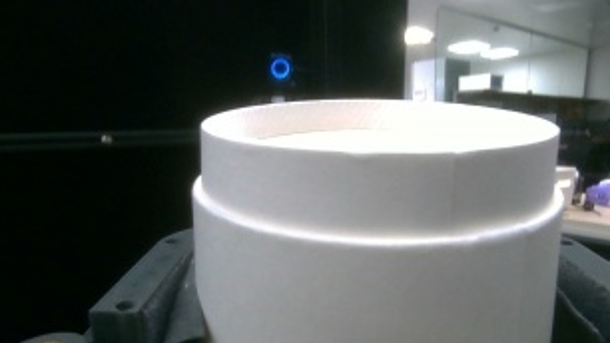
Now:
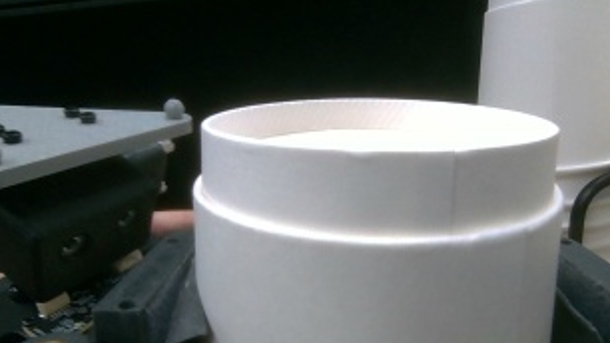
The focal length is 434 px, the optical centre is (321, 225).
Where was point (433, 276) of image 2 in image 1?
moved
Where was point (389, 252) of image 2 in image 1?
moved
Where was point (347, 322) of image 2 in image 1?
moved
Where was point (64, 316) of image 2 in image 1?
out of view
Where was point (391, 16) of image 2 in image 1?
hidden
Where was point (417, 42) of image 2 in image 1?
hidden
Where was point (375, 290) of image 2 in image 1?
moved
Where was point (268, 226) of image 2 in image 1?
moved
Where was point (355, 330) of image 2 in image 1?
moved
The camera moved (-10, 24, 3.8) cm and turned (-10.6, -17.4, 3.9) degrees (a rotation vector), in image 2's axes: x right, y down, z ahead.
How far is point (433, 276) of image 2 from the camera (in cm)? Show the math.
Same point in image 1: it moved, so can't triangulate
Depth by eye ≈ 5.6 cm
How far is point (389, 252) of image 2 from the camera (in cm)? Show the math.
Same point in image 1: it moved, so can't triangulate
Depth by eye ≈ 5.5 cm
